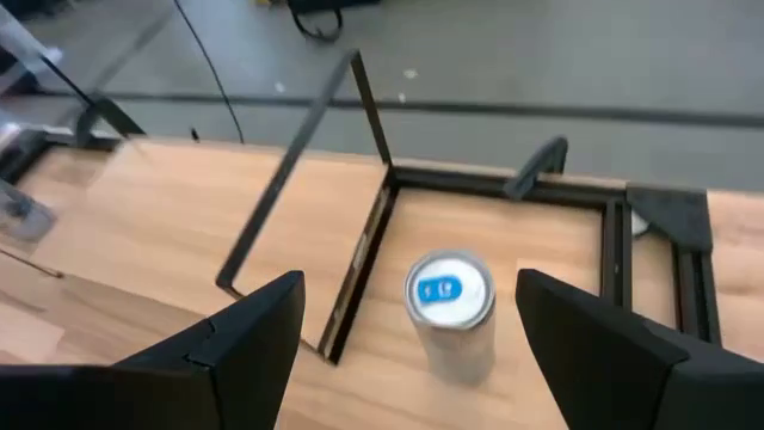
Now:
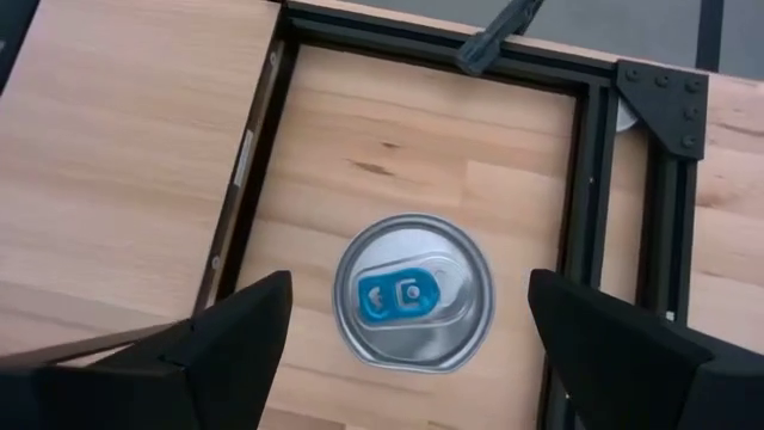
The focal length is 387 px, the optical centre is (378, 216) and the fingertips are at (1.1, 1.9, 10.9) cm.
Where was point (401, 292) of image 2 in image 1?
[441, 287]
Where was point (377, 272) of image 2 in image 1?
[433, 277]
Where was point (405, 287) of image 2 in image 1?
[444, 284]
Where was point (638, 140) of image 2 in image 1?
[661, 243]
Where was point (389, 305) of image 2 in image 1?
[435, 293]
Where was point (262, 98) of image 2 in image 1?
[374, 218]
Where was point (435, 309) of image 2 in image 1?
[460, 296]
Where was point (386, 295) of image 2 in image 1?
[433, 288]
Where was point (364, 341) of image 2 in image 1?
[421, 313]
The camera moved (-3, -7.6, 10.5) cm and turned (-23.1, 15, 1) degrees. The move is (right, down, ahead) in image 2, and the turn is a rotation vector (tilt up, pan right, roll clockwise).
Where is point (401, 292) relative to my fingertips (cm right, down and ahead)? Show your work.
Match in image 1: (441, 287)
Lens distortion: small
With the camera's turn undone = (441, 287) rotated by (23.1, -15, -1) degrees = (338, 128)
Shift in y = 128 - 292 = -164 px
Pixels from centre = 128 - 216 = -88 px
Depth = (focal length * move down - pixels from centre * move ahead) / shift = (387 * (-7.6) - (-88) * 10.5) / (-164) = (-2941.2 - (-924)) / (-164) = -2017.2 / (-164) = 12.3 cm
Right of the camera = (x - centre x) * depth / focal length = (401 - 378) * 12.3 / 387 = 0.7 cm
Down from the camera = (y - centre y) * depth / focal length = (292 - 216) * 12.3 / 387 = 2.4 cm
From the fingertips = (right, down, depth) - fingertips = (0.7, 2.4, 12.3) - (1.1, 1.9, 10.9) = (-0.4, 0.5, 1.4) cm
Between the fingers? maybe
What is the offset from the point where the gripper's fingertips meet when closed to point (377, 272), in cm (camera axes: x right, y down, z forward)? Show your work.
Match in image 1: (433, 277)
Lens distortion: small
With the camera's turn undone = (433, 277) rotated by (23.1, -15, -1) degrees = (329, 118)
Shift in y = 118 - 272 = -154 px
Pixels from centre = 118 - 216 = -98 px
Depth = (focal length * move down - pixels from centre * move ahead) / shift = (387 * (-7.6) - (-98) * 10.5) / (-154) = (-2941.2 - (-1029)) / (-154) = -1912.2 / (-154) = 12.4 cm
Right of the camera = (x - centre x) * depth / focal length = (377 - 378) * 12.4 / 387 = 0.0 cm
Down from the camera = (y - centre y) * depth / focal length = (272 - 216) * 12.4 / 387 = 1.8 cm
From the fingertips = (right, down, depth) - fingertips = (0.0, 1.8, 12.4) - (1.1, 1.9, 10.9) = (-1.1, -0.1, 1.5) cm
Between the fingers? maybe
